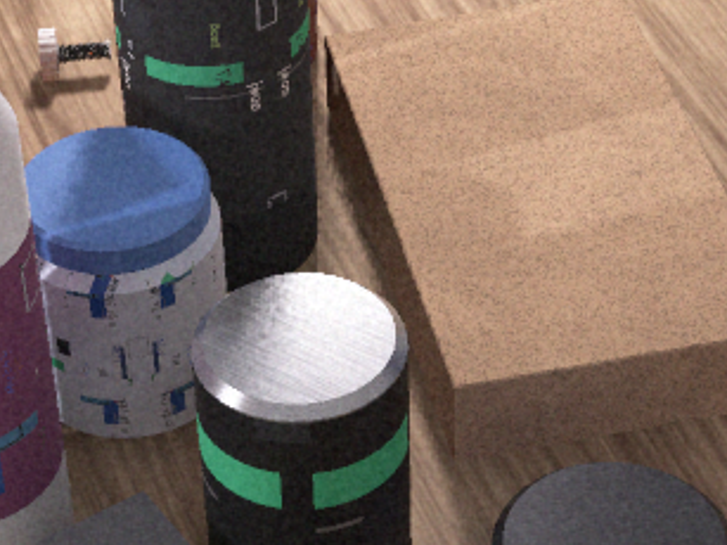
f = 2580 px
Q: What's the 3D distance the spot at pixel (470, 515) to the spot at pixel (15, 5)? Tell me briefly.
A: ~39.3 cm
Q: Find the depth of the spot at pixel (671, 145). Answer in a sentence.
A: I'd estimate 106.3 cm.
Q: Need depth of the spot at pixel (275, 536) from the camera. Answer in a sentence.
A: I'd estimate 89.0 cm.
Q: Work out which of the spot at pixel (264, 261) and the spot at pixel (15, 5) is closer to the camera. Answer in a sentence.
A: That's the spot at pixel (264, 261).
